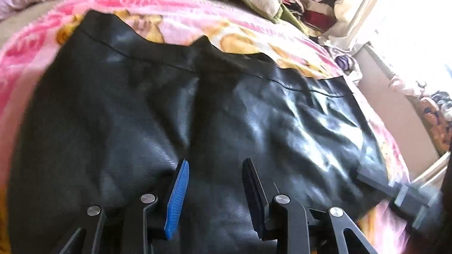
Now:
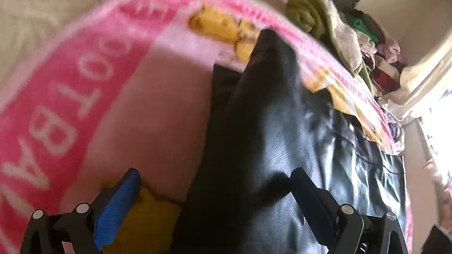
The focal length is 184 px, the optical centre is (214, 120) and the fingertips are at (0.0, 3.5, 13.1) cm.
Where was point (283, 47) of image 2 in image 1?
[89, 20]
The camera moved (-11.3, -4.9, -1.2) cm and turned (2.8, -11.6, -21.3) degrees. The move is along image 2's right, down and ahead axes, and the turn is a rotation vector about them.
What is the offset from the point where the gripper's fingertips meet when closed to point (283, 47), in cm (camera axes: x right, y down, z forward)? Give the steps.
Match in image 1: (89, 20)
Lens distortion: too large to triangulate
Depth ~ 16.6 cm
Right of the camera ~ 7.0 cm
Down from the camera ~ -7.3 cm
From the fingertips = (right, down, depth) - fingertips = (7.0, -7.3, 16.6) - (0.0, 3.5, 13.1) = (7.0, -10.8, 3.5) cm
Between the fingers? no
